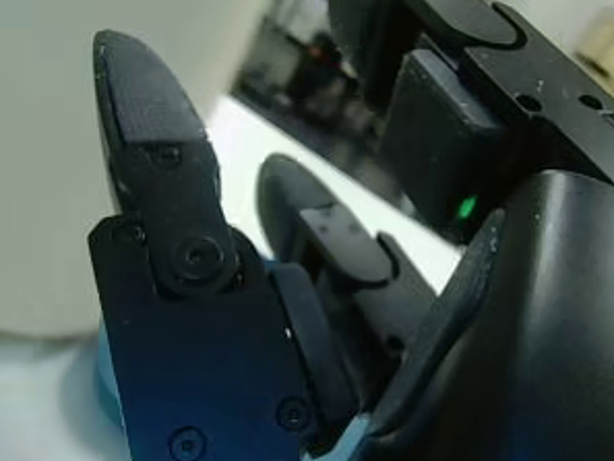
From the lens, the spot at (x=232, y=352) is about 2.9 in away.
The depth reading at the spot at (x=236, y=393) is 2.9 in.
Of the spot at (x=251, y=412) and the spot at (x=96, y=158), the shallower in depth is the spot at (x=251, y=412).
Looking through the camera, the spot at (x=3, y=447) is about 7.2 in away.
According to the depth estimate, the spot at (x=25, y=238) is 7.9 in from the camera.
